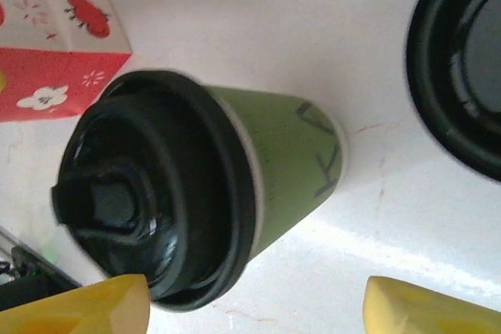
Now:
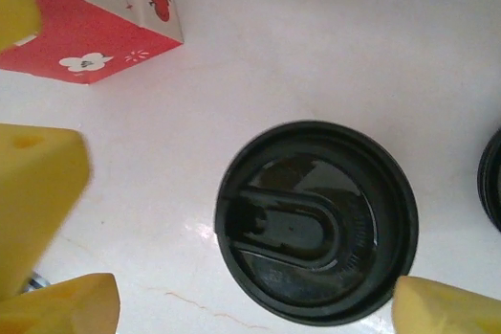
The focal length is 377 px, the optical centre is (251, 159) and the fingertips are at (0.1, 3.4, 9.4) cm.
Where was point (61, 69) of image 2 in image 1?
[28, 110]
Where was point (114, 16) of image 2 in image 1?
[29, 51]
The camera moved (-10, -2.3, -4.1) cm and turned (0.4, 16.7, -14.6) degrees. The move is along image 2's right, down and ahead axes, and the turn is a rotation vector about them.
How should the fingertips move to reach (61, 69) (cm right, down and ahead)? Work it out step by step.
Same point in image 1: (28, 110)
Lens distortion: small
Without the rotation = (28, 110) rotated by (-0.4, -16.7, 14.6) degrees = (-128, 15)
Shift in x = -128 - 61 = -189 px
Pixels from centre = -128 - 251 = -379 px
Depth = (focal length × move right - pixels from centre × move ahead) / shift = (377 × (-10) - (-379) × (-4.1)) / (-189) = (-3770 - 1553.9) / (-189) = -5323.9 / (-189) = 28.2 cm
Right of the camera = (x - centre x) × depth / focal length = (61 - 251) × 28.2 / 377 = -14.2 cm
Down from the camera = (y - centre y) × depth / focal length = (69 - 159) × 28.2 / 377 = -6.7 cm
From the fingertips = (right, down, depth) - fingertips = (-14.2, -6.7, 28.2) - (0.1, 3.4, 9.4) = (-14.3, -10.1, 18.8) cm
Is that point where the fingertips would close? no
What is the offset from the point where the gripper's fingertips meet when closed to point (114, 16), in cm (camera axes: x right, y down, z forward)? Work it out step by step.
Same point in image 1: (29, 51)
Lens distortion: small
Without the rotation = (29, 51) rotated by (-0.4, -16.7, 14.6) degrees = (-105, -54)
Shift in x = -105 - 114 = -219 px
Pixels from centre = -105 - 251 = -356 px
Depth = (focal length × move right - pixels from centre × move ahead) / shift = (377 × (-10) - (-356) × (-4.1)) / (-219) = (-3770 - 1459.6) / (-219) = -5229.6 / (-219) = 23.9 cm
Right of the camera = (x - centre x) × depth / focal length = (114 - 251) × 23.9 / 377 = -8.7 cm
Down from the camera = (y - centre y) × depth / focal length = (16 - 159) × 23.9 / 377 = -9.1 cm
From the fingertips = (right, down, depth) - fingertips = (-8.7, -9.1, 23.9) - (0.1, 3.4, 9.4) = (-8.8, -12.5, 14.5) cm
Is that point where the fingertips would close? no
